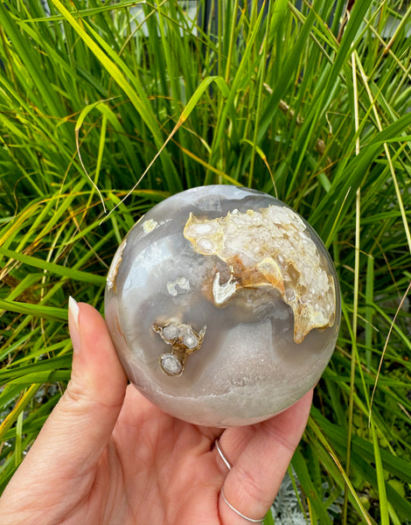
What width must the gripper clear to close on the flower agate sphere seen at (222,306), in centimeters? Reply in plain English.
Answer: The breadth of the flower agate sphere seen at (222,306) is about 6.8 cm.
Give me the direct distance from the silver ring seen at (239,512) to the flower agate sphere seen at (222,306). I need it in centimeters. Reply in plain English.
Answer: distance from the silver ring seen at (239,512) to the flower agate sphere seen at (222,306) is roughly 8.6 cm
